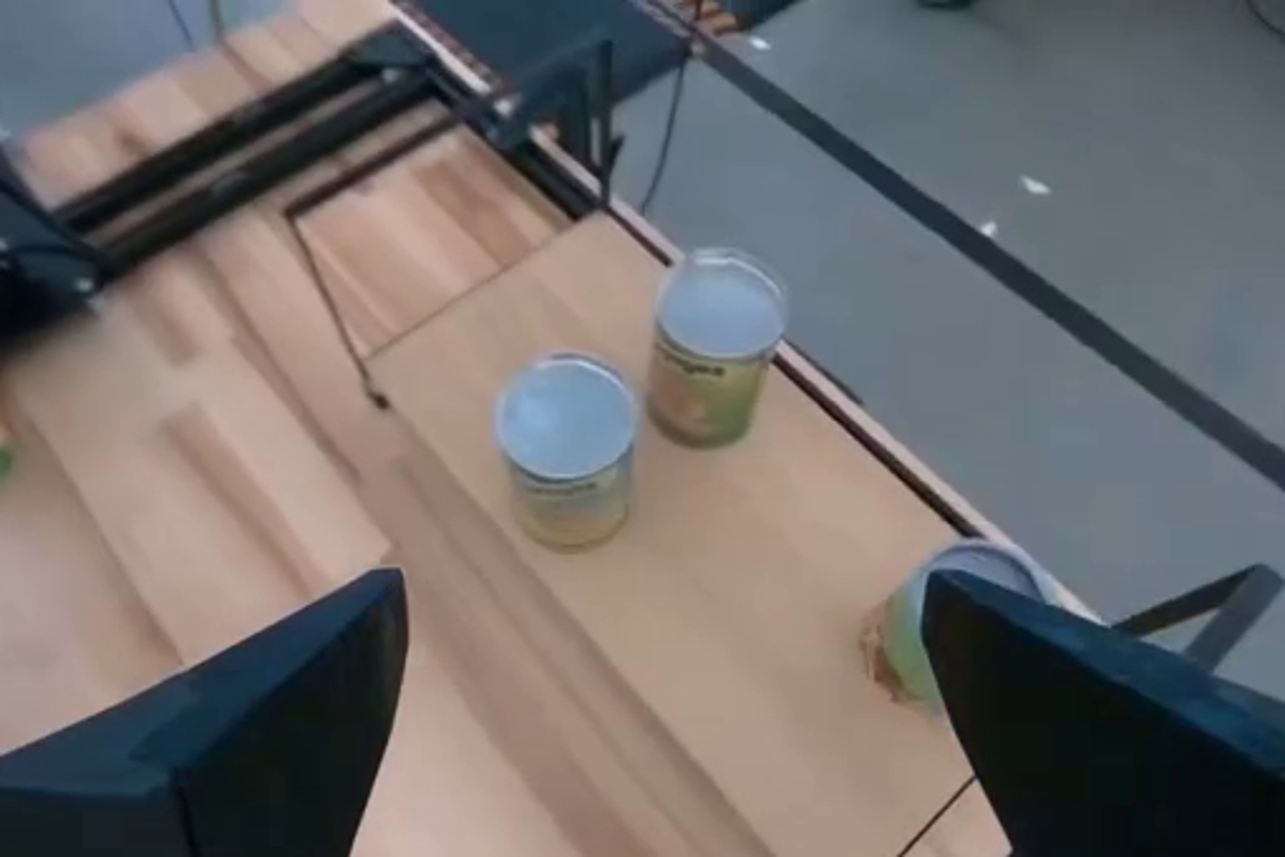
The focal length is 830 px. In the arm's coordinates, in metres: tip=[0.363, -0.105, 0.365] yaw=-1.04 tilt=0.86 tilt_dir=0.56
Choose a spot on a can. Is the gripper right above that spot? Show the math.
Can: at (565, 407)
Where the gripper would land: (648, 830)
Error right in the image ≈ -0.036 m
Error up in the image ≈ 0.173 m
Image right, in the arm's axes = (cos(yaw), sin(yaw)) = (cos(-1.04), sin(-1.04)) = (0.506, -0.862)
Image up, in the arm's axes = (-sin(yaw), cos(yaw)) = (0.862, 0.506)
Move = error right * image right + error up * image up = -0.036 * (0.506, -0.862) + 0.173 * (0.862, 0.506) = (0.131, 0.119) m
Goal = tip + move = (0.363, -0.105) + (0.131, 0.119) = (0.494, 0.014) m
Distance to move = sqrt(0.131^2 + 0.119^2) = 0.177 m
Lined up (within 0.02 m)? 0.177 >= 0.02, so no
